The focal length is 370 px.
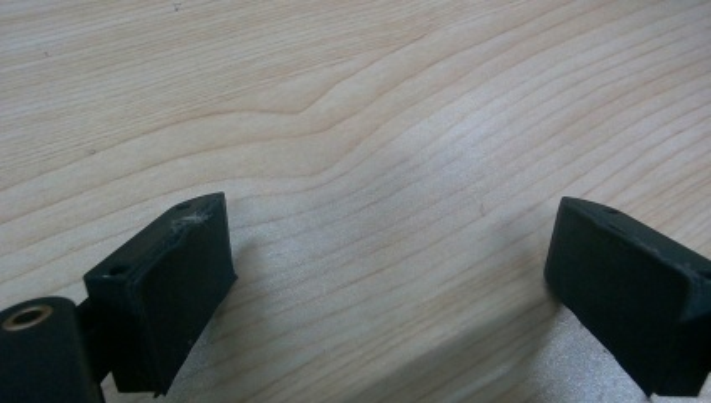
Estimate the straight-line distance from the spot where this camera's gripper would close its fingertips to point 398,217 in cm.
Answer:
0.7

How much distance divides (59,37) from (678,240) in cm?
22.5

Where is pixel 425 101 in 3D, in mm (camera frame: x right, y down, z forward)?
(24, -35, 127)

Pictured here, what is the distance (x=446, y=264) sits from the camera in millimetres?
102

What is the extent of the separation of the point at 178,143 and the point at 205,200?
4.6 cm

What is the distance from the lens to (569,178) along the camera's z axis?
0.374ft

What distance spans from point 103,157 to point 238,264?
0.060 meters

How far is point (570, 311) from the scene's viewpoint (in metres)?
0.096

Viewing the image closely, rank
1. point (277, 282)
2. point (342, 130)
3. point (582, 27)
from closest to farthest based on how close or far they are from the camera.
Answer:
point (277, 282), point (342, 130), point (582, 27)

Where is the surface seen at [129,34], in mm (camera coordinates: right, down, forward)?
(-88, -66, 141)

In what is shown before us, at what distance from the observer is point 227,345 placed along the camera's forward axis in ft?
0.306

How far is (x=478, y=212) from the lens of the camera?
0.358ft

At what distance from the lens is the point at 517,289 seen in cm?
9.9

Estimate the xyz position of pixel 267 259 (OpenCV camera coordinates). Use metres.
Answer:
(-0.025, 0.016, 0.103)

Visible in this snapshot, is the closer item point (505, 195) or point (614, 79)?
point (505, 195)

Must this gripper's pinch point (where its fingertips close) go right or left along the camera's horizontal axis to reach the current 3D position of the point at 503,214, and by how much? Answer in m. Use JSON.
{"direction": "right", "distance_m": 0.035}

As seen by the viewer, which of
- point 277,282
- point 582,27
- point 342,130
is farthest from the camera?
point 582,27

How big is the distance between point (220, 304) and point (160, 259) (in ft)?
0.120

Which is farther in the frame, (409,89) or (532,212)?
(409,89)

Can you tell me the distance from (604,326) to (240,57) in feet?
0.450

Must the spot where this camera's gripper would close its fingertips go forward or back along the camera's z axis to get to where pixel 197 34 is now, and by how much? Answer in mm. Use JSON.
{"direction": "forward", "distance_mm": 28}

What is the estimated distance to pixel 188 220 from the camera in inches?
3.02

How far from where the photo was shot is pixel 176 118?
0.124 m

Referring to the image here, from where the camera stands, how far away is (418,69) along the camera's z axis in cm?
13.4

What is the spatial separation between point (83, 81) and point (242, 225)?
8.6 cm

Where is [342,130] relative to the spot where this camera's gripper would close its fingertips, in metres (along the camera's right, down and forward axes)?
(-0.014, -0.031, 0.008)

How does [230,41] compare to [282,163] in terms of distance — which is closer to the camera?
[282,163]
